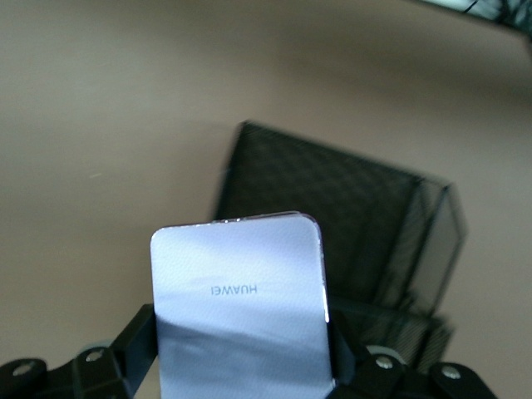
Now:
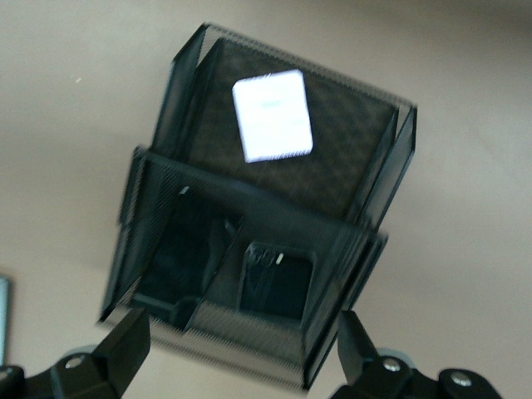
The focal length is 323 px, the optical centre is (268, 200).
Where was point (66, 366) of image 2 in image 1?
on the gripper
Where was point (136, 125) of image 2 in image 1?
[160, 217]
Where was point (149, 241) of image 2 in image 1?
hidden
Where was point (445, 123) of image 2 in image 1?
[464, 187]
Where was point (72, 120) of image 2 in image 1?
[88, 218]
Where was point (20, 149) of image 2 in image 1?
[28, 252]
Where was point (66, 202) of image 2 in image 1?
[82, 304]
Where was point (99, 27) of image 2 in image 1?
[117, 122]
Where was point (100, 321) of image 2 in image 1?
out of view
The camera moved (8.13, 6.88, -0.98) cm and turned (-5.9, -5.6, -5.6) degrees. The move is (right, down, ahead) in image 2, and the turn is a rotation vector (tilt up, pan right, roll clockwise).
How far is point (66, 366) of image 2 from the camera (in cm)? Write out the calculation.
In image 1: it moves with the camera, so can't triangulate
Estimated depth ≈ 10.3 cm
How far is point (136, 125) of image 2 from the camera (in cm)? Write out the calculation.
In image 1: (160, 217)
Lens distortion: small
Corrected for the turn = (160, 217) rotated by (5.9, 5.6, 5.6) degrees = (194, 175)
Parallax in x = 194 − 136 = 58 px
Pixels from centre = 194 − 268 = -74 px
Depth = (focal length × move right − pixels from centre × move ahead) / parallax = (323 × 8.13 − (-74) × (-0.98)) / 58 = (2625.99 − 72.52) / 58 = 2553.47 / 58 = 44.0 cm
